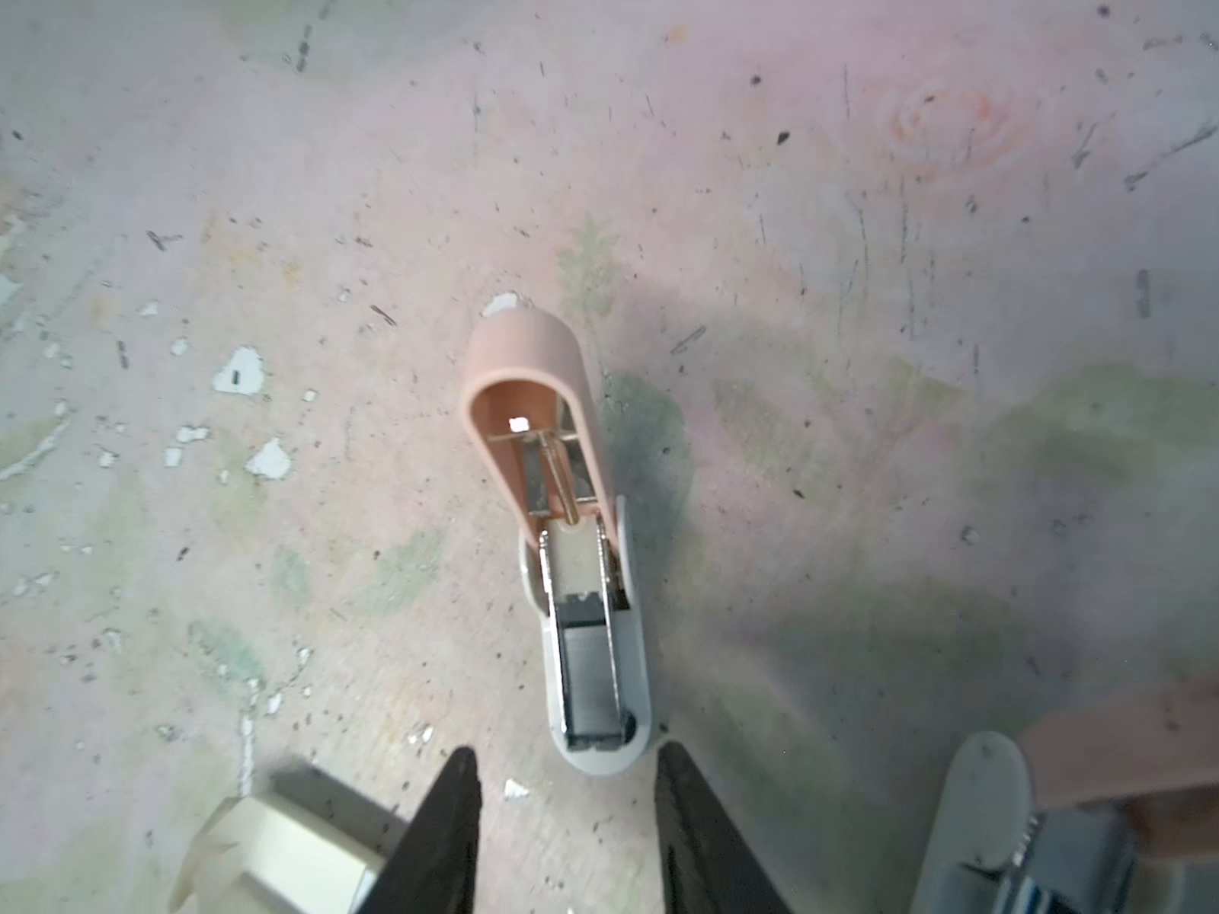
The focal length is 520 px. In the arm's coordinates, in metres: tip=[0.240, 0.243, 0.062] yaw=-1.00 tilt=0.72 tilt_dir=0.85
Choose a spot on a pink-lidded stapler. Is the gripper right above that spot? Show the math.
Pink-lidded stapler: at (529, 420)
Going straight down, the gripper lands at: (587, 727)
Offset right in the image ~ -0.002 m
Offset up in the image ~ 0.060 m
Image right, in the arm's axes = (cos(yaw), sin(yaw)) = (cos(-1.00), sin(-1.00)) = (0.540, -0.841)
Image up, in the arm's axes = (-sin(yaw), cos(yaw)) = (0.841, 0.540)
Move = offset right * image right + offset up * image up = -0.002 * (0.540, -0.841) + 0.060 * (0.841, 0.540) = (0.049, 0.034) m
New position = tip + move = (0.240, 0.243) + (0.049, 0.034) = (0.289, 0.277) m
Distance to move = sqrt(0.049**2 + 0.034**2) = 0.060 m
Lined up (within 0.02 m)? 0.060 >= 0.02, so no
